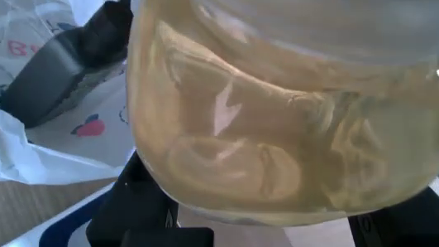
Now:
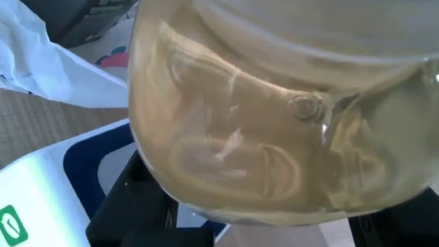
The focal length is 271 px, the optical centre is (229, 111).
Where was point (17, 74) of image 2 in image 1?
[2, 167]
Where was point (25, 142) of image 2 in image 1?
[11, 215]
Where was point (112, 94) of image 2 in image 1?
[83, 171]
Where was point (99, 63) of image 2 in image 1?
[75, 132]
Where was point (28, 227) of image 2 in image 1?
out of view
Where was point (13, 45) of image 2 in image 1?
out of view
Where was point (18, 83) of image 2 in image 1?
[3, 175]
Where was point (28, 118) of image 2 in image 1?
[14, 194]
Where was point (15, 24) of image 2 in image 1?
out of view
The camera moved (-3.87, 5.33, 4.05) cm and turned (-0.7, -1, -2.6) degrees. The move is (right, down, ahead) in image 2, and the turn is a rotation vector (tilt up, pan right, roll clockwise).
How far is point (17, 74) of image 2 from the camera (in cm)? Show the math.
Match in image 1: (2, 167)
Lens distortion: small
With the camera's turn undone = (2, 167) rotated by (0.7, 1, 2.6) degrees = (8, 153)
Disparity in y = 153 − 74 = 79 px
Pixels from centre = 153 − 111 = 42 px
Depth = (focal length × move down − pixels from centre × move ahead) ÷ disparity = (271 × 5.33 − 42 × 4.05) ÷ 79 = (1444.43 − 170.1) ÷ 79 = 1274.33 ÷ 79 = 16.1 cm
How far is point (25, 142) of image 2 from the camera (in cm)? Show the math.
Match in image 1: (11, 215)
Lens distortion: small
With the camera's turn undone = (11, 215) rotated by (0.7, 1, 2.6) degrees = (15, 200)
Disparity in y = 200 − 142 = 58 px
Pixels from centre = 200 − 111 = 89 px
Depth = (focal length × move down − pixels from centre × move ahead) ÷ disparity = (271 × 5.33 − 89 × 4.05) ÷ 58 = (1444.43 − 360.45) ÷ 58 = 1083.98 ÷ 58 = 18.7 cm
